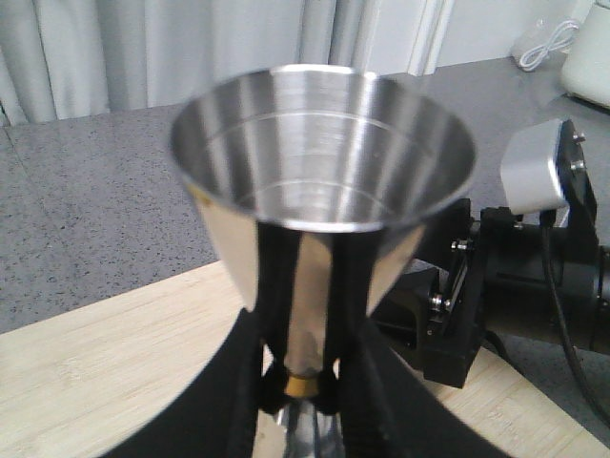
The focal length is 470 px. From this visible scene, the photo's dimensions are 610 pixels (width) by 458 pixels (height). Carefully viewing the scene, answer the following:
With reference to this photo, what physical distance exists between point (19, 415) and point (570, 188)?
0.29 meters

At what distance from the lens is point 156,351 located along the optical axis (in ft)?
0.95

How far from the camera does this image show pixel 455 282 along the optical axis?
25.9cm

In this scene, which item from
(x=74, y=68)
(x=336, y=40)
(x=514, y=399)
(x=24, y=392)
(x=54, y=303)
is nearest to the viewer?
(x=24, y=392)

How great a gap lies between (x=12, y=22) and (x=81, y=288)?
12.32 inches

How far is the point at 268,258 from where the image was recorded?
2.63 inches

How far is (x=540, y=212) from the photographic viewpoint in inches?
8.90

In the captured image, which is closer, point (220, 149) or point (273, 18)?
point (220, 149)

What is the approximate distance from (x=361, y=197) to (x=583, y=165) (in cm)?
16.2

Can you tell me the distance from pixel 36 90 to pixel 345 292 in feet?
1.89

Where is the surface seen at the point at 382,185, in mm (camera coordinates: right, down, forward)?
(18, -6, 107)

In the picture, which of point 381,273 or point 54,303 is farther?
point 54,303

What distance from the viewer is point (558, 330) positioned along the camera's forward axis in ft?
0.77

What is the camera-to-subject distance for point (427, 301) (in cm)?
23.2

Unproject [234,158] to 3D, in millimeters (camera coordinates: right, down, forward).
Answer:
(-15, -11, 100)

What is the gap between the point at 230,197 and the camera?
0.329 ft

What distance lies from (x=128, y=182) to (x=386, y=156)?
41.0cm

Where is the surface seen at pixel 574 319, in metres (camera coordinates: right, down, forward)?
(0.132, 0.054, 0.233)

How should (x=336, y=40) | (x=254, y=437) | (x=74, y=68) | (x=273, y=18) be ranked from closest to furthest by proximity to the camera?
(x=254, y=437)
(x=74, y=68)
(x=273, y=18)
(x=336, y=40)

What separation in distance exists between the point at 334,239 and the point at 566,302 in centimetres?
21.6

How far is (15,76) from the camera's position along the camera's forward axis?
0.51 metres

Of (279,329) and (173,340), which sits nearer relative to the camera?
(279,329)

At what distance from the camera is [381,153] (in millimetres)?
106
